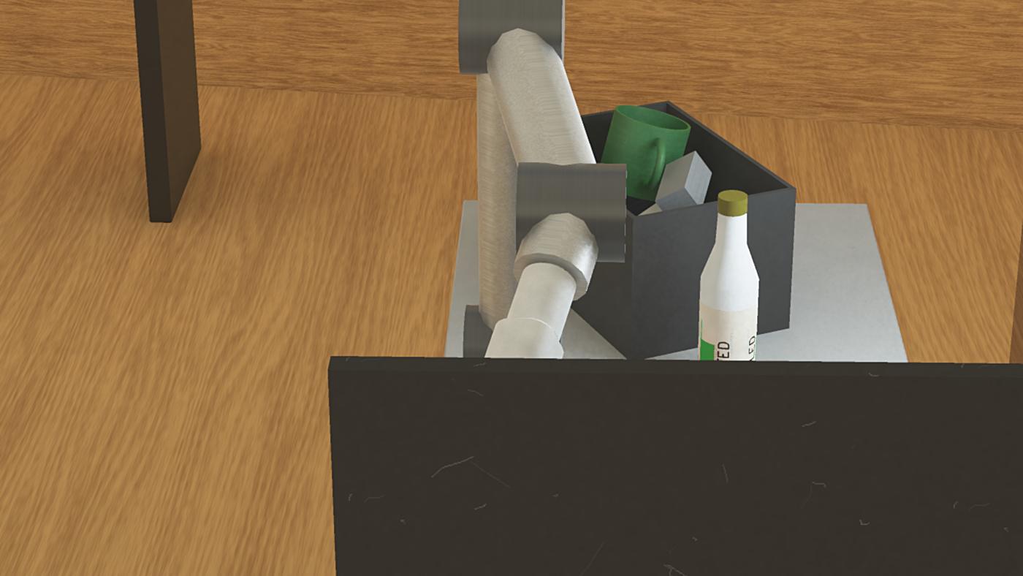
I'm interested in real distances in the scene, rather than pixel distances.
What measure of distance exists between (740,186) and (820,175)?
2.611m

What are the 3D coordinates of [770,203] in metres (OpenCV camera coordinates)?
(0.282, -0.092, 2.614)

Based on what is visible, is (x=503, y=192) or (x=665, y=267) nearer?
(x=503, y=192)

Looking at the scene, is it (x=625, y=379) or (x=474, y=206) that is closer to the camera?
(x=625, y=379)

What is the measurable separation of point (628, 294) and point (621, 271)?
0.027m

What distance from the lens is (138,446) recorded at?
13.733 feet

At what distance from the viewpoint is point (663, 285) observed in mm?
2596

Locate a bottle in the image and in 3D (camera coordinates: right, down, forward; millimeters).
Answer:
[729, 287], at (224, 0, 2458)

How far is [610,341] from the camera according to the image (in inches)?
104.61

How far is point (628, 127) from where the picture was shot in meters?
2.716

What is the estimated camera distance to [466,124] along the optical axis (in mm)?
5585

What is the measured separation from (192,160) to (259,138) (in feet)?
0.766

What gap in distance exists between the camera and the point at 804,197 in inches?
204.09

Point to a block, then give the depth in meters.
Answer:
(683,183), 2.645 meters

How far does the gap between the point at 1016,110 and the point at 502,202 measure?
3598 millimetres

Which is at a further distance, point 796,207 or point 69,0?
point 69,0

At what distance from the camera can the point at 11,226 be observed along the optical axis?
505.9 centimetres

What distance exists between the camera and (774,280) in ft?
8.717

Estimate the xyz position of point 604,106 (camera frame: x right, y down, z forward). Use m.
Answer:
(0.220, -0.430, 5.674)
